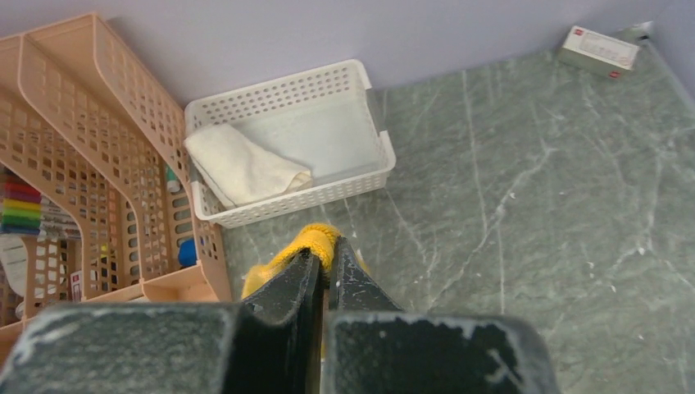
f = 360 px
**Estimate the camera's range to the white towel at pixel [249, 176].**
53.1 centimeters

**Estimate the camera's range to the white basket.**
63.8 centimeters

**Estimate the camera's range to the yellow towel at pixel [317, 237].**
13.1 centimeters

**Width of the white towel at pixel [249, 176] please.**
15.3 centimeters

